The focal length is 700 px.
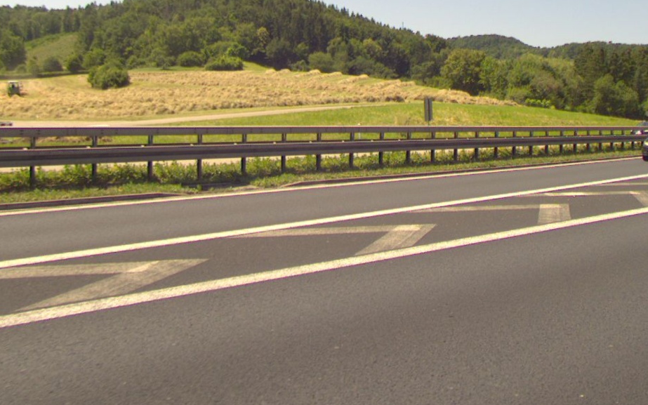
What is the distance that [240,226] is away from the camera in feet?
32.5

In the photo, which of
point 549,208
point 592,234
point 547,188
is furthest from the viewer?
point 547,188

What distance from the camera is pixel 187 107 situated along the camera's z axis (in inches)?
2179

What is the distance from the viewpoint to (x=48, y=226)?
31.6 ft

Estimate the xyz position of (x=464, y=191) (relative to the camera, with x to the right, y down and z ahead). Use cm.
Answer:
(295, -23, 1483)

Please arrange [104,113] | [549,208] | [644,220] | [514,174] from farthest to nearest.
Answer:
1. [104,113]
2. [514,174]
3. [549,208]
4. [644,220]

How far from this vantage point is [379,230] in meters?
9.51

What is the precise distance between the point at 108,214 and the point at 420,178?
30.3 feet

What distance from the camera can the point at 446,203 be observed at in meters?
12.9

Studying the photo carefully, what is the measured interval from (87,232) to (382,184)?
8460 mm

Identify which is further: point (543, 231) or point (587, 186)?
point (587, 186)

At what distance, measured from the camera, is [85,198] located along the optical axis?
41.8ft

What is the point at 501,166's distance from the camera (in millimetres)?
23130

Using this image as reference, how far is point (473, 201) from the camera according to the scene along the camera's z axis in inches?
523

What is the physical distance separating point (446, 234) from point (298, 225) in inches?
81.2

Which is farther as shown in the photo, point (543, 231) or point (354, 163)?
point (354, 163)

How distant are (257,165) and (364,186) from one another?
3.43m

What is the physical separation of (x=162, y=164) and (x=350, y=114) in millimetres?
34212

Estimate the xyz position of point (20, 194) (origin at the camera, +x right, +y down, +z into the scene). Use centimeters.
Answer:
(-546, -15, 1243)

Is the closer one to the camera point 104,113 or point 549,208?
point 549,208

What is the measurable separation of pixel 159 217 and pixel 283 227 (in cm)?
212

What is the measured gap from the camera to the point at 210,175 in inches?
662

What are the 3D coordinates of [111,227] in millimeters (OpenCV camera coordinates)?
(-2987, 325, 9766)
